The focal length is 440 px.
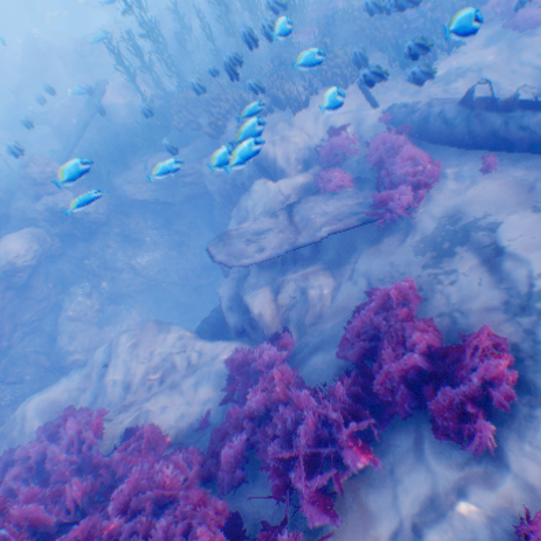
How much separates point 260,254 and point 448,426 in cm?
515

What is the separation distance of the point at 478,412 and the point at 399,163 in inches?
247

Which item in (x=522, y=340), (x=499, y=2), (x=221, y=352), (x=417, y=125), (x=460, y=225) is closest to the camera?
(x=522, y=340)

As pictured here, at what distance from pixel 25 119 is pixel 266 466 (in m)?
13.2

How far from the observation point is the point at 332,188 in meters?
10.5

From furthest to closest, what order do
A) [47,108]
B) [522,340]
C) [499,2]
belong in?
[47,108] > [499,2] > [522,340]

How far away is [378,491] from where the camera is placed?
4.82m

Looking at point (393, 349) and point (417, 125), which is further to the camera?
point (417, 125)

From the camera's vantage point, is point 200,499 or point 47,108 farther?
point 47,108

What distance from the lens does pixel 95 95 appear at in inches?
747

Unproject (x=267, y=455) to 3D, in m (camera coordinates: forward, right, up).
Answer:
(5.49, -0.01, -2.18)

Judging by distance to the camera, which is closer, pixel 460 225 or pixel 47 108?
pixel 460 225

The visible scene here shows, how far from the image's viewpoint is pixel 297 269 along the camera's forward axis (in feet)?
32.5

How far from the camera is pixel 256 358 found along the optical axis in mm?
8015

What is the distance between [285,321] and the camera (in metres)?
9.35

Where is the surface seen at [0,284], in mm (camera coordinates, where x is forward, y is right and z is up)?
(14818, -8658, -351)

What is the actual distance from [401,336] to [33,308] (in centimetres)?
1427

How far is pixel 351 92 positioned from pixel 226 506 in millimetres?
12482

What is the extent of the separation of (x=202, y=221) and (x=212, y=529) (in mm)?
13838

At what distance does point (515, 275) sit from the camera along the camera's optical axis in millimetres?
5714

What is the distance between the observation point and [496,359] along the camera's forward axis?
457 cm

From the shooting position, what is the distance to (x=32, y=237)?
49.7 feet

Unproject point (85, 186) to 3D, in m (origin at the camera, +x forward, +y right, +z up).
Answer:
(17.70, -7.31, 3.42)
